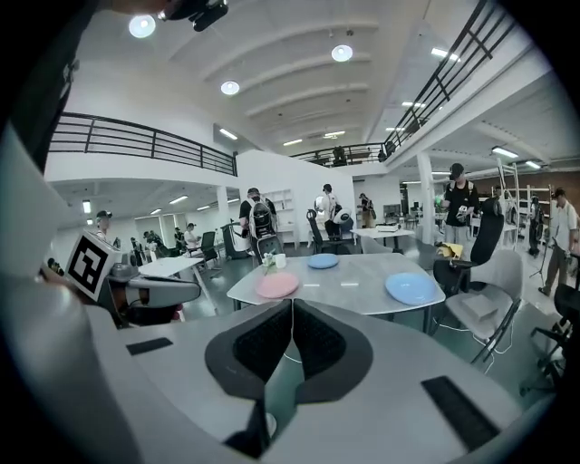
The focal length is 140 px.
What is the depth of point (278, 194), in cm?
434.2
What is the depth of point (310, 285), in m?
0.736
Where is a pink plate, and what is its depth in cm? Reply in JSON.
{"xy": [281, 284], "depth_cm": 79.9}
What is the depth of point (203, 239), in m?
2.926
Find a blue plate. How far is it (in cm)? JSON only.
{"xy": [324, 260], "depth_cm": 105.6}
